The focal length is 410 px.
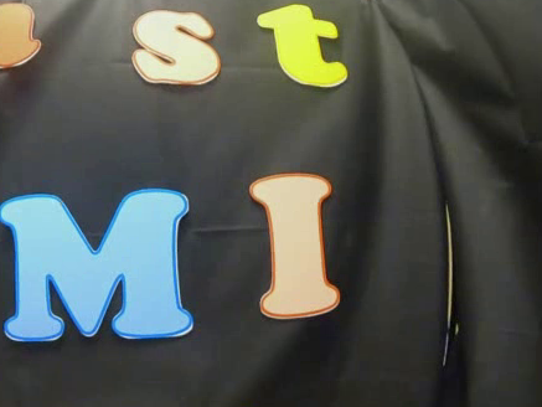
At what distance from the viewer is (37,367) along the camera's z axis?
0.576 metres

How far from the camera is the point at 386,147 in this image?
3.071 feet

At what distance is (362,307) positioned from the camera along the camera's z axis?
0.820 metres

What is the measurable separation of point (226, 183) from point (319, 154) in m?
0.229

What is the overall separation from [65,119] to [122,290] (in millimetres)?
405

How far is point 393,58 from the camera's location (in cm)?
102.4

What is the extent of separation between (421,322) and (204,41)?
0.874m

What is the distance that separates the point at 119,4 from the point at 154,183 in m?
0.536

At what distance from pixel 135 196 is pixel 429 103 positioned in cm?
81.0

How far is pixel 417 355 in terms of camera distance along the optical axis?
2.766 feet

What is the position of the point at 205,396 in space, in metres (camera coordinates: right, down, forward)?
(-0.103, 0.414, 0.672)

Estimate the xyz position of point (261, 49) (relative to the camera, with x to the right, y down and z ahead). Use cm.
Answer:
(0.6, -41.8, 90.2)

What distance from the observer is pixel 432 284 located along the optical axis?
2.921ft

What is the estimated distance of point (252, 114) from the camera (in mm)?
843

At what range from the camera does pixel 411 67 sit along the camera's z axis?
1033 mm

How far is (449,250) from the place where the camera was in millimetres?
915

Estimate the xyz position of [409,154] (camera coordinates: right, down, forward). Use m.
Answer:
(0.354, -0.143, 0.949)

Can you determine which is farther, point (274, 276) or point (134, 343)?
point (274, 276)

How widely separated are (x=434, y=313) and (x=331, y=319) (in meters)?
0.292

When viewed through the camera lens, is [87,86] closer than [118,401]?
No

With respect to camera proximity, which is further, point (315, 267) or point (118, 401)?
point (315, 267)
